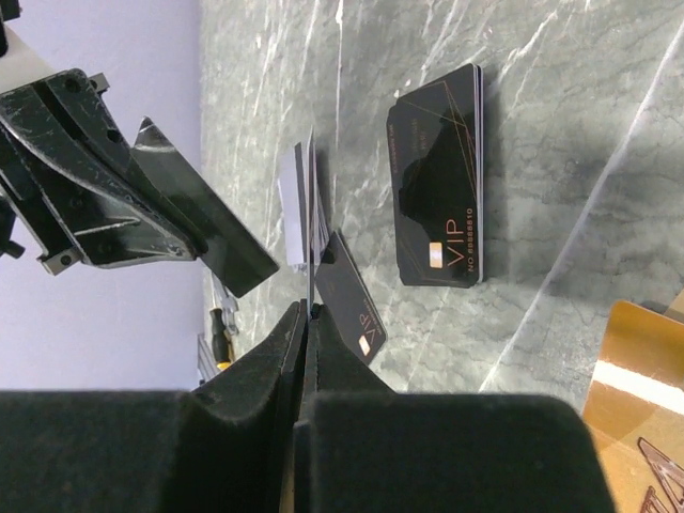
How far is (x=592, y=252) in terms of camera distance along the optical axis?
14.8 cm

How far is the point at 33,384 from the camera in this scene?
2.428 ft

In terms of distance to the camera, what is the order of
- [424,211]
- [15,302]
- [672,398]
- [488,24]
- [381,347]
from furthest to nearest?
[15,302] → [381,347] → [424,211] → [488,24] → [672,398]

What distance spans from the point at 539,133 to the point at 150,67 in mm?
714

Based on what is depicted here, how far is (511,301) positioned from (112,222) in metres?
0.201

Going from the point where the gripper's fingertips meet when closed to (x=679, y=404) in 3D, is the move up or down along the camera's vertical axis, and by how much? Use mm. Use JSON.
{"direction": "down", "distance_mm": 20}

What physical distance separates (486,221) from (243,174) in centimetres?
37.7

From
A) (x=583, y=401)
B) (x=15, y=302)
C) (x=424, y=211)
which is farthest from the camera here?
(x=15, y=302)

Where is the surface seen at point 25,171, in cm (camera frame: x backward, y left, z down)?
(-23.3, 16.4, -4.4)

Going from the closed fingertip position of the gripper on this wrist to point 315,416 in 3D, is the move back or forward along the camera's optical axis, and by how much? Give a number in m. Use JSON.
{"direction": "back", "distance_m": 0.117}

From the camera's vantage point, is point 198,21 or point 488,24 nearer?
point 488,24

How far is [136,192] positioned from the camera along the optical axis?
0.758ft

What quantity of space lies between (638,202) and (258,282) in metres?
0.160

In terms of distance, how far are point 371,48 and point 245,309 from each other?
0.361m

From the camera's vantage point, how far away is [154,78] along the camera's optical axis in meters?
0.724

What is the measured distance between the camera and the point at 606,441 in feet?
0.455

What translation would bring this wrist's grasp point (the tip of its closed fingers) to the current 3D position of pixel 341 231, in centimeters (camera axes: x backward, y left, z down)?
(-15.7, -1.0, -3.5)

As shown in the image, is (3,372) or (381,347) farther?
(3,372)

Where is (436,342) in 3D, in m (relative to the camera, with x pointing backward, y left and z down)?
(-0.222, -0.045, 0.041)

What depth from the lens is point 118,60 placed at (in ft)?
2.282

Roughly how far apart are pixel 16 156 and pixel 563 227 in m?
0.254

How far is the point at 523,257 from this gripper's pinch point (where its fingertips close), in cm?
8.3

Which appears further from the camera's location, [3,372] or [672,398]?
[3,372]

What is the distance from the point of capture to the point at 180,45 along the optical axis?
0.730 m

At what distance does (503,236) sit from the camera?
0.182 metres

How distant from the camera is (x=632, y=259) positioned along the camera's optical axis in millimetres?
138

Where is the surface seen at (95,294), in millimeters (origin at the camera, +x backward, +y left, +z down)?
(-752, 408, 63)
